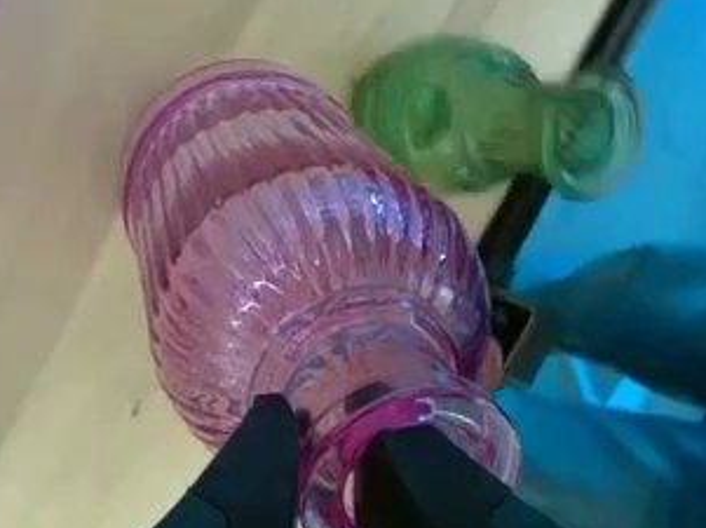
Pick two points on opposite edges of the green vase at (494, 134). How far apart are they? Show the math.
Actual span ≈ 5.8 cm
Endpoints: (492, 184), (499, 48)
Apparent span = sqrt((499 - 492)^2 + (184 - 48)^2) = 136 px
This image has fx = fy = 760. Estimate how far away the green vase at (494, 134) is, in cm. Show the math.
Distance from the camera = focal length * actual span / apparent span = 760 * 5.8 / 136 = 32.4 cm
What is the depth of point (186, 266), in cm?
14.7
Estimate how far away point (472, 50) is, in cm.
33.2
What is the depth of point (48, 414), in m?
0.362
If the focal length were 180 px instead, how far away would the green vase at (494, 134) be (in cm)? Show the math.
Distance from the camera = focal length * actual span / apparent span = 180 * 5.8 / 136 = 7.7 cm
